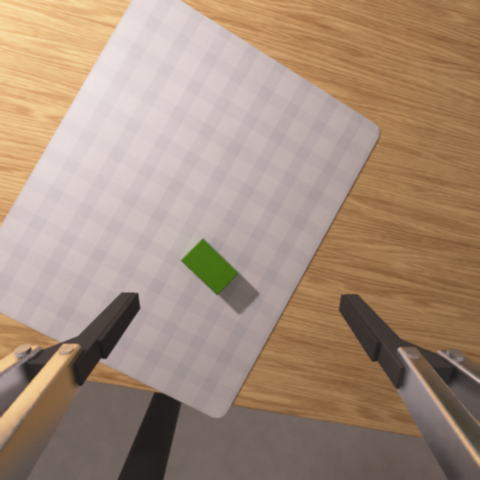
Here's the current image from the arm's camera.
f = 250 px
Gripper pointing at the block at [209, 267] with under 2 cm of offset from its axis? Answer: No
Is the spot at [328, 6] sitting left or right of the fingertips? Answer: Right
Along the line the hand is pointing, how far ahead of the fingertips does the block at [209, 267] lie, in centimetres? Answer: 13.0 cm
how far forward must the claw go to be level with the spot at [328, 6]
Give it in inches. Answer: 10.1 in
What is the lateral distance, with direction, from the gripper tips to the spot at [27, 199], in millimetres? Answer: 235 mm left
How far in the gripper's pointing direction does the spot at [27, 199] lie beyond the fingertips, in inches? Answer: 6.3 in
